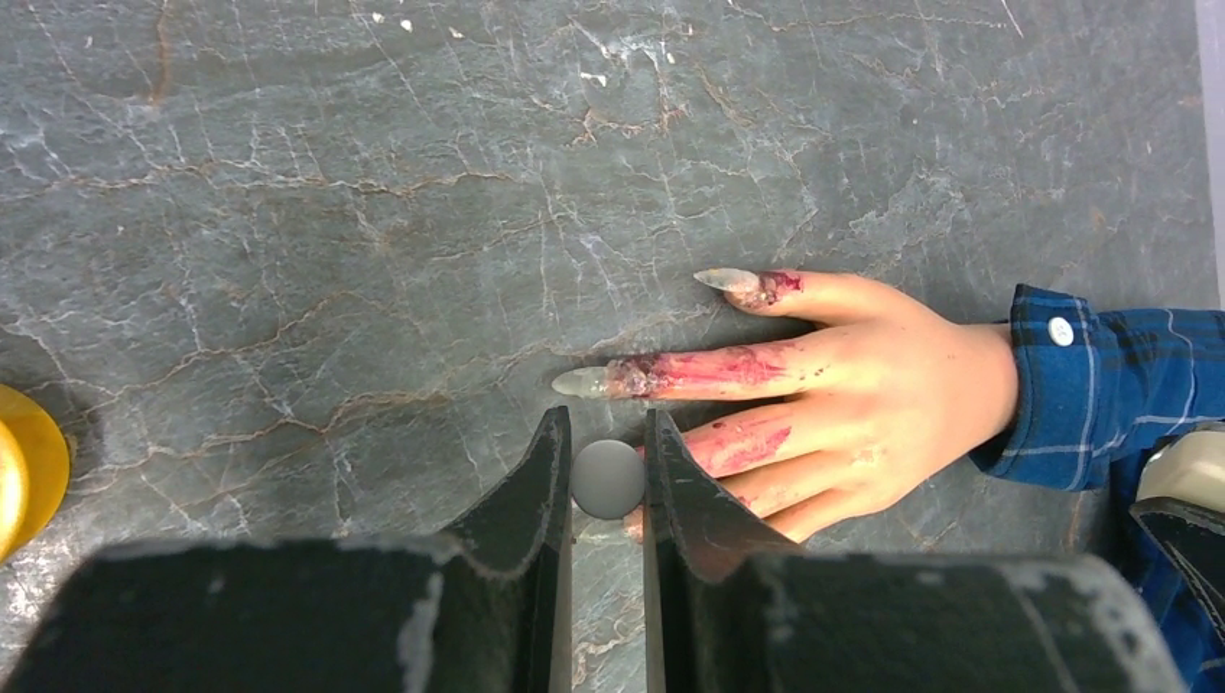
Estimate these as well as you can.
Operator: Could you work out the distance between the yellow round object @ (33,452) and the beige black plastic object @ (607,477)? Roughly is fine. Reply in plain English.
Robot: As the crow flies, the yellow round object @ (33,452) to the beige black plastic object @ (607,477) is 0.10 m.
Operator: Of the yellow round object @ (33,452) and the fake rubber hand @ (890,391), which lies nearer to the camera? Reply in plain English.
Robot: From the camera's viewpoint, the closer of the yellow round object @ (33,452) and the fake rubber hand @ (890,391) is the yellow round object.
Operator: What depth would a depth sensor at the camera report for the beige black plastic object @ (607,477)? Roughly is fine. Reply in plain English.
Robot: The distance from the camera to the beige black plastic object @ (607,477) comes out to 0.12 m.
